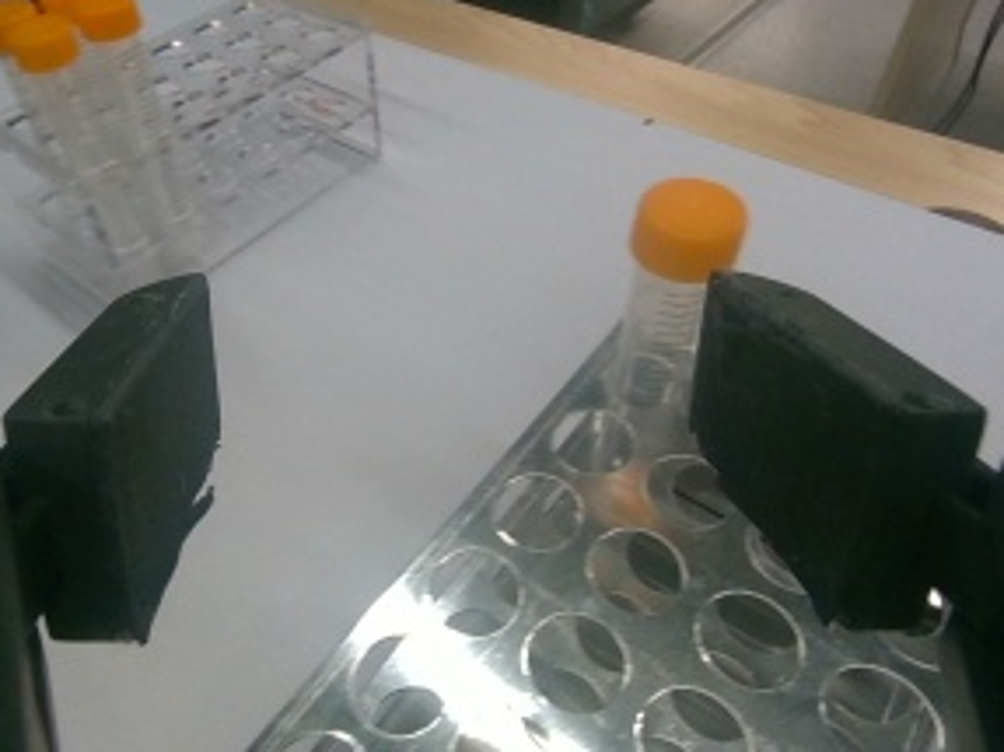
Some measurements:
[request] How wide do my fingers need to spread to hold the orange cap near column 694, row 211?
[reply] around 2.0 cm
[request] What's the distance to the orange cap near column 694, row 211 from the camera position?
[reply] around 14.7 cm
